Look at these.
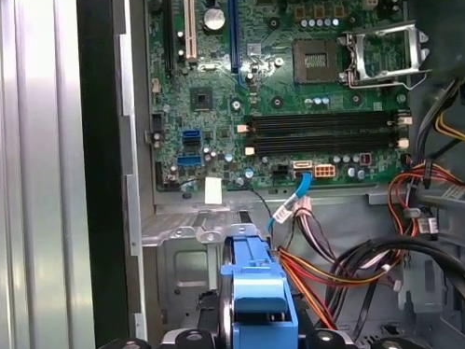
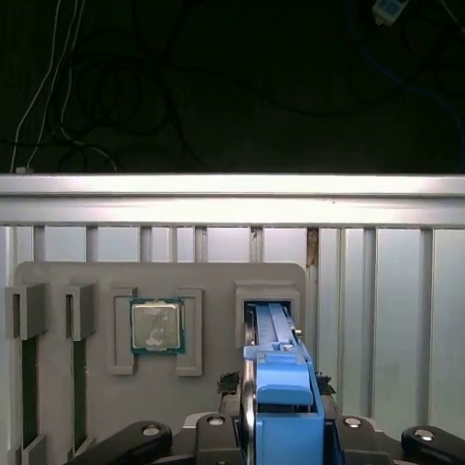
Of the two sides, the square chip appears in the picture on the left.
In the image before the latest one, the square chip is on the right.
